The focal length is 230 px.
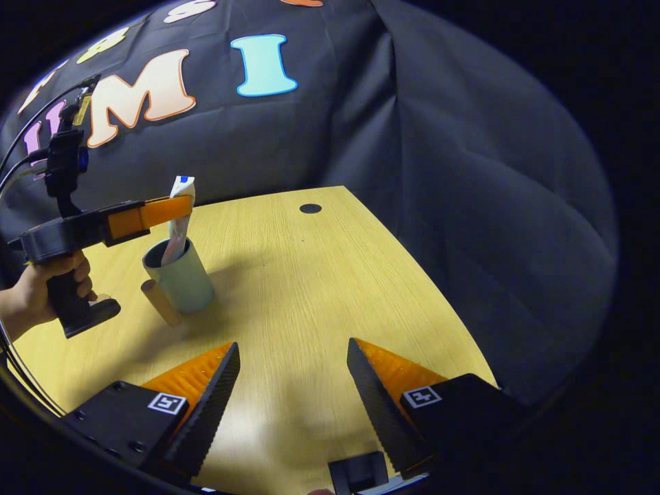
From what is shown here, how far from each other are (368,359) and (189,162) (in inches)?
24.95

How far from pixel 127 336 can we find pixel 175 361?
10.8cm

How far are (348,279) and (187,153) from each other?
542 mm

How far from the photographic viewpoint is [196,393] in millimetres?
66

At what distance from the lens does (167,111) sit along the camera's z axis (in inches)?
13.52

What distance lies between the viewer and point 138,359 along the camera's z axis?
16.9 centimetres

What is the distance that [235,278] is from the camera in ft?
1.060

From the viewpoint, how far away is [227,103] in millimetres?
407

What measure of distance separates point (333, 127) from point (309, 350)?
2.111 ft

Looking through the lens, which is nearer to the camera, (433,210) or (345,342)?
(345,342)

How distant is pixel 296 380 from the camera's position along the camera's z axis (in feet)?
0.633

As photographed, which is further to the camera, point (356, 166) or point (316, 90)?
point (356, 166)

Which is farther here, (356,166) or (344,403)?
(356,166)

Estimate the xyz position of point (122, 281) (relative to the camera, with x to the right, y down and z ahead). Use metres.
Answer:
(-0.402, 0.075, 0.284)

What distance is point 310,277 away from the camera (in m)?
0.335

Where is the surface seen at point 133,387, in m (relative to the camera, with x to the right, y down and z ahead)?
(-0.084, 0.073, 0.047)

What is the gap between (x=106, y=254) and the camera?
0.349 metres

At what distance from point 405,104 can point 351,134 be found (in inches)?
9.21

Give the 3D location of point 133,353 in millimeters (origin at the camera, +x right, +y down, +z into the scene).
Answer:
(-260, 168, 174)

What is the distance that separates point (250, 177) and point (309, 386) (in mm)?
590

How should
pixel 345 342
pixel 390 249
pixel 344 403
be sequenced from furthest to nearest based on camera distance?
pixel 390 249, pixel 345 342, pixel 344 403

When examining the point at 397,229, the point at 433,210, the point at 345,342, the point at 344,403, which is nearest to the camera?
the point at 344,403

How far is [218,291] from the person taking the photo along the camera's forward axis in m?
0.297
